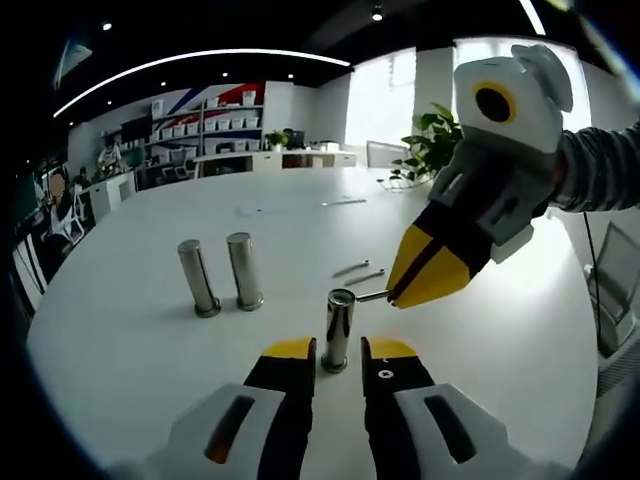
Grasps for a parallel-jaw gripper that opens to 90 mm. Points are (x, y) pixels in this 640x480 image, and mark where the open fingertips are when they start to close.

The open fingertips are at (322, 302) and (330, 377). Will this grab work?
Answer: Yes

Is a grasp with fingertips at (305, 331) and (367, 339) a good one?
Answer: Yes

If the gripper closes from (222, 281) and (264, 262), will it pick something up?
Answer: Yes

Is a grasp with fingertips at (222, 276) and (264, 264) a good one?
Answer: Yes

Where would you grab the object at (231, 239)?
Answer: [[219, 276], [267, 267]]

